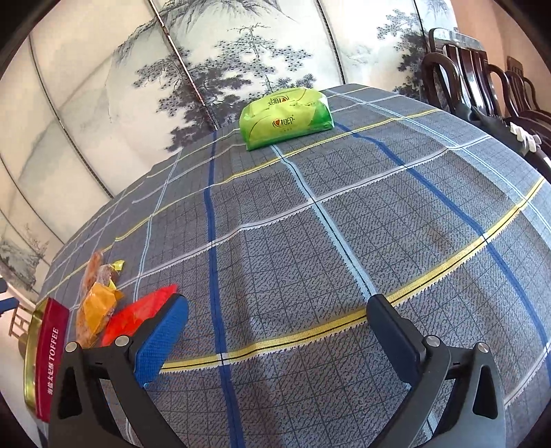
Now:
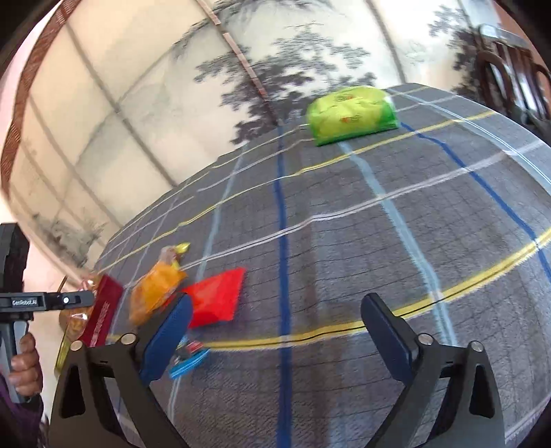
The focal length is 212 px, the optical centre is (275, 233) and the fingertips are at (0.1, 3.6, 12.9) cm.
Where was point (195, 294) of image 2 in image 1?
[132, 315]
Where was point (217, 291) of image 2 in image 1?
[151, 311]
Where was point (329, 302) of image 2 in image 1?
[260, 317]
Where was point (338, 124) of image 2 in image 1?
[269, 128]
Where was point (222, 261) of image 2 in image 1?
[155, 278]
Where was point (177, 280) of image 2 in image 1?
[114, 301]
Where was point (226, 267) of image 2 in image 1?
[159, 284]
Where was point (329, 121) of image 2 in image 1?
[260, 125]
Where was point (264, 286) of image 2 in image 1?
[197, 302]
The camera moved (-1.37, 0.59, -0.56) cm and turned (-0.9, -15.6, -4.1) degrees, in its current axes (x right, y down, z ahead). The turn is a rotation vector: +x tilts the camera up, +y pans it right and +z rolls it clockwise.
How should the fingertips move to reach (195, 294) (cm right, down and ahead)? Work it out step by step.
Match in image 1: (132, 315)
Lens distortion: too large to triangulate
Depth ~ 18.8 cm
Right of the camera ~ -7.7 cm
Down from the camera ~ 5.9 cm
From the fingertips = (right, down, depth) - fingertips = (-7.7, 5.9, 18.8) - (0.1, 3.6, 12.9) = (-7.8, 2.3, 5.9) cm
Between the fingers? no
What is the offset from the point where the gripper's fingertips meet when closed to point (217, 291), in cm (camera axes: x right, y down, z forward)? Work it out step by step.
Match in image 1: (151, 311)
Lens distortion: too large to triangulate
Depth ~ 17.7 cm
Right of the camera ~ -5.2 cm
Down from the camera ~ 5.1 cm
From the fingertips = (right, down, depth) - fingertips = (-5.2, 5.1, 17.7) - (0.1, 3.6, 12.9) = (-5.3, 1.5, 4.8) cm
Between the fingers? no
